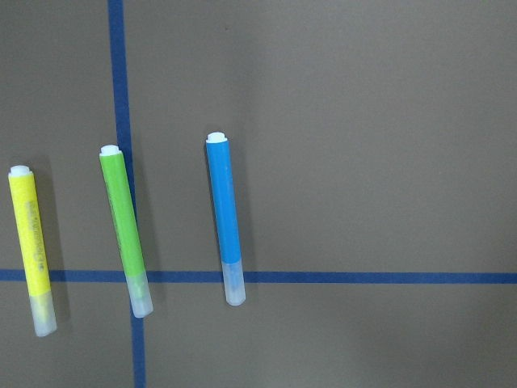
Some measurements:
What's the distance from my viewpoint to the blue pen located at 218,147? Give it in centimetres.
26.0 centimetres, roughly.
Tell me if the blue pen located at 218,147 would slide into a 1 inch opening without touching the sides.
yes
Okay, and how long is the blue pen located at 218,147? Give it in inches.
close to 5.3 inches
